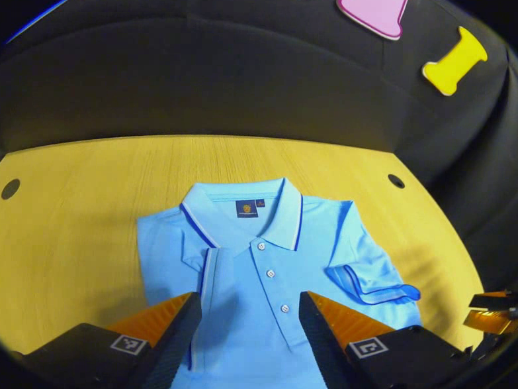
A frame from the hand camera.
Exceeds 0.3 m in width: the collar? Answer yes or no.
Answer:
no
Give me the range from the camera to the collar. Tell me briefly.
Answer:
It's about 0.262 m away.
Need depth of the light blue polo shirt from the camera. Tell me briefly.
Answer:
I'd say 0.256 m.
